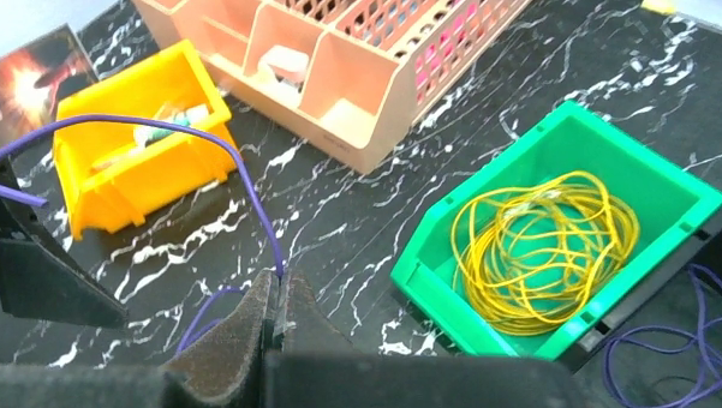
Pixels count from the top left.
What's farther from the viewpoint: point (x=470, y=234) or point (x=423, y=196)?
Point (x=423, y=196), I'd say.

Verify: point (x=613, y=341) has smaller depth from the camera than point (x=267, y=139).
Yes.

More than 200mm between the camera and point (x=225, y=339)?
No.

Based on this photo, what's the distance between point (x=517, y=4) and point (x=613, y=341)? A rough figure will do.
About 353mm.

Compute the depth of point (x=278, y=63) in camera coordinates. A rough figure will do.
The depth is 489mm.

